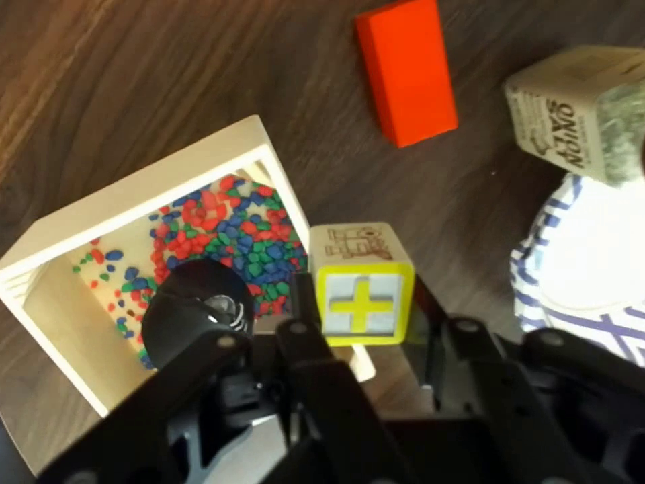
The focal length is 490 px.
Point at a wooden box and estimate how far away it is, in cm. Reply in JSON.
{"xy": [53, 279], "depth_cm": 24.4}
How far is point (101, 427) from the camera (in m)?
0.092
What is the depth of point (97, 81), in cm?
23.3
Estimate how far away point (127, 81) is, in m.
0.235
